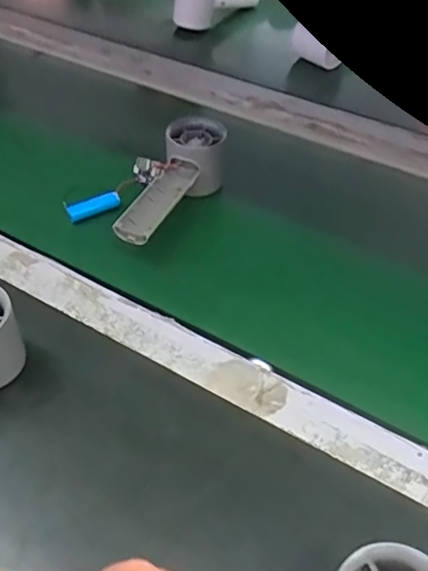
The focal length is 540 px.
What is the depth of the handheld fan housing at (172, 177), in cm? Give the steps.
Edge pixels: (223, 125), (119, 238)
True size: about 14.3 cm
Size in the image = sqrt((223 - 119)^2 + (238 - 125)^2) = 154 px
Distance from the camera = focal length * true size / size in the image = 540 * 14.3 / 154 = 50.1 cm
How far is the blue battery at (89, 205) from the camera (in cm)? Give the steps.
Edge pixels: (67, 214), (120, 197)
True size: about 5.3 cm
Size in the image = sqrt((120 - 67)^2 + (214 - 197)^2) = 56 px
Distance from the camera = focal length * true size / size in the image = 540 * 5.3 / 56 = 51.1 cm
